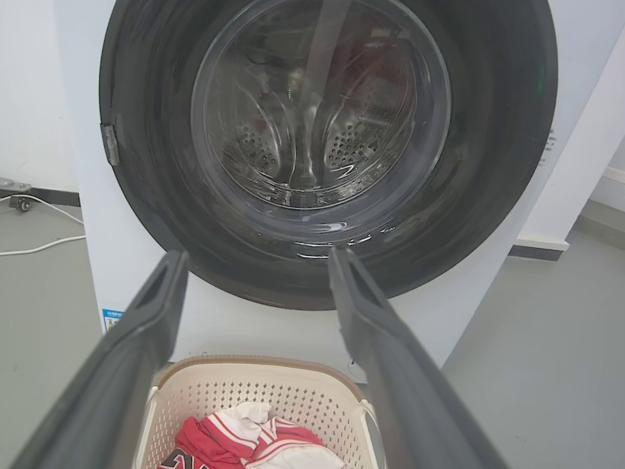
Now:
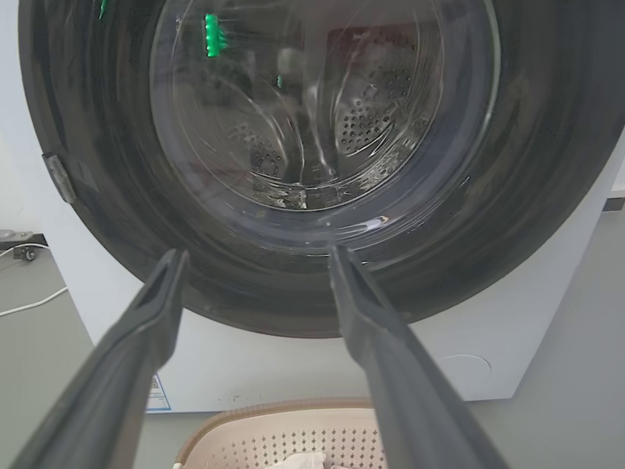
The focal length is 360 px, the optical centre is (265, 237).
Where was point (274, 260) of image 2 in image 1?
[260, 240]
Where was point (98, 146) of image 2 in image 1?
[144, 127]
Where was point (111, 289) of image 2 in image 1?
[123, 242]
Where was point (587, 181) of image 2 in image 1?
[495, 221]
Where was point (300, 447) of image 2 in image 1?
[251, 397]
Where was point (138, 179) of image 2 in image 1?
[169, 157]
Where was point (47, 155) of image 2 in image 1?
[105, 124]
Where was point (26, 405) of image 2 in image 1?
[12, 336]
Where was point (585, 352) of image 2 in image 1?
[497, 368]
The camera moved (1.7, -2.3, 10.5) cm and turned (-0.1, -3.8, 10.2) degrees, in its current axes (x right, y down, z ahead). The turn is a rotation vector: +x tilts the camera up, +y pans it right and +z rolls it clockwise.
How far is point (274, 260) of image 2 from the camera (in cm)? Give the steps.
Match in image 1: (260, 240)
Lens distortion: small
Corrected for the turn = (260, 240) rotated by (0.1, 3.8, -10.2) degrees = (284, 238)
Parallax in y = 238 - 260 = -22 px
Pixels from centre = 238 - 237 = 1 px
Depth = (focal length · move down - pixels from centre · move ahead) / parallax = (360 · (-2.3) - 1 · 10.5) / (-22) = (-828 - 10.5) / (-22) = -838.5 / (-22) = 38.1 cm
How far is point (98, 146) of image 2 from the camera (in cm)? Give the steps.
Match in image 1: (144, 127)
Lens distortion: small
Corrected for the turn = (144, 127) rotated by (0.1, 3.8, -10.2) degrees = (153, 149)
Parallax in x = 153 - 98 = 55 px
Pixels from centre = 153 - 265 = -112 px
Depth = (focal length · move right - pixels from centre · move ahead) / parallax = (360 · 1.7 - (-112) · 10.5) / 55 = (612 - (-1176)) / 55 = 1788 / 55 = 32.5 cm
